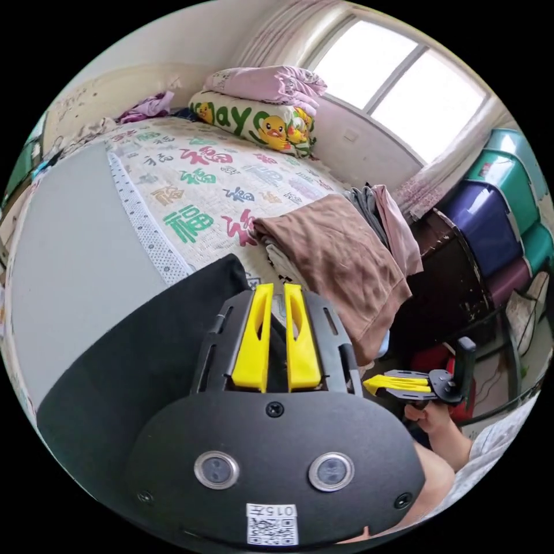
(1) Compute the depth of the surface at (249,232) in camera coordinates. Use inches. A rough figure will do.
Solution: approximately 18 in
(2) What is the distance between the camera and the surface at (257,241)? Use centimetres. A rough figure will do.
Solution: approximately 44 cm
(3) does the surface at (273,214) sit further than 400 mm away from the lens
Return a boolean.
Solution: true
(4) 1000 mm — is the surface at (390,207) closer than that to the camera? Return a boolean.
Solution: true
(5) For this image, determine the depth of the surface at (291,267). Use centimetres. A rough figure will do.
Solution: approximately 39 cm
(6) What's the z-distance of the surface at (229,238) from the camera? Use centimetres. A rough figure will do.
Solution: approximately 41 cm
